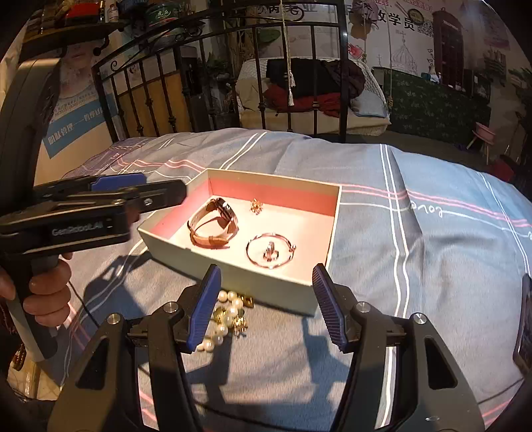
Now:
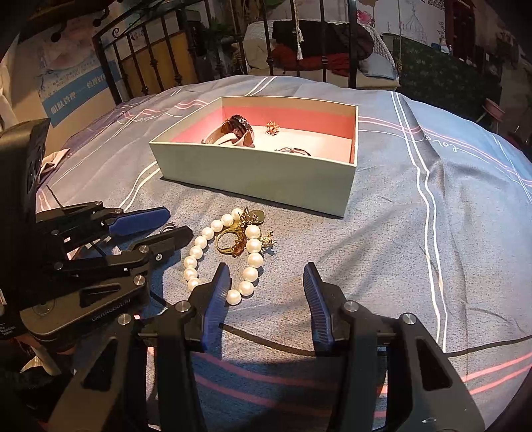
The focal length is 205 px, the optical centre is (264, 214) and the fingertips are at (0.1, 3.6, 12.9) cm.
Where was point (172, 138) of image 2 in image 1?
[160, 219]
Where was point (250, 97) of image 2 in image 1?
[236, 172]
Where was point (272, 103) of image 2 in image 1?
[257, 180]
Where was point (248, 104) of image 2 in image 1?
[234, 179]
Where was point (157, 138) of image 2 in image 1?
[145, 222]
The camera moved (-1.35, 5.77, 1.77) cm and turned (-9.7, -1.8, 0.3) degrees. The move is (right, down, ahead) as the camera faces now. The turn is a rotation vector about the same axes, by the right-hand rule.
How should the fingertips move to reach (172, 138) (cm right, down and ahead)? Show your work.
Match in image 1: (160, 219)
Lens distortion: too large to triangulate
Estimated depth ≈ 20.9 cm
Right of the camera ≈ -10.8 cm
Down from the camera ≈ -8.9 cm
Offset = (right, down, depth) − fingertips = (-10.8, -8.9, 20.9) − (0.1, 3.6, 12.9) = (-10.9, -12.5, 8.0) cm
Would closing now pinch that exact spot? no
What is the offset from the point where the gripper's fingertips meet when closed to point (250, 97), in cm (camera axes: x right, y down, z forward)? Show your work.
Match in image 1: (236, 172)
Lens distortion: too large to triangulate
Estimated depth ≈ 25.5 cm
Right of the camera ≈ -2.0 cm
Down from the camera ≈ -16.5 cm
Offset = (right, down, depth) − fingertips = (-2.0, -16.5, 25.5) − (0.1, 3.6, 12.9) = (-2.1, -20.1, 12.6) cm
Would closing now pinch that exact spot? no
